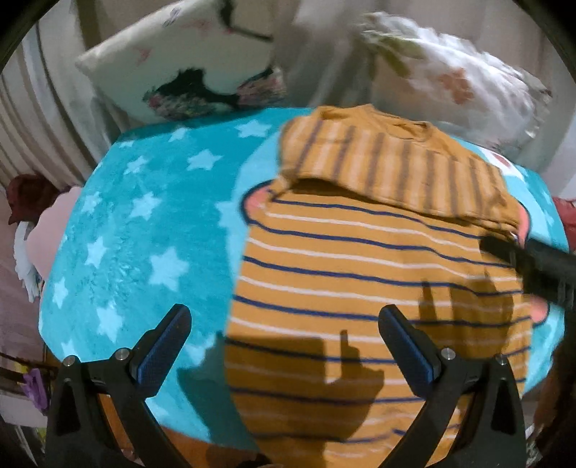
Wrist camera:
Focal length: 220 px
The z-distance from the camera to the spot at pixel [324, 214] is 24.3 centimetres.
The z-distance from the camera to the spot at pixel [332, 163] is 24.6 centimetres.
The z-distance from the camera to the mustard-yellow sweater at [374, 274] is 20.7 centimetres.
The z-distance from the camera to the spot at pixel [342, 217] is 23.9 centimetres.
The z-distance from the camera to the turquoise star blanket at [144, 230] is 25.4 centimetres.
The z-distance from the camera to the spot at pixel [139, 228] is 25.6 centimetres.
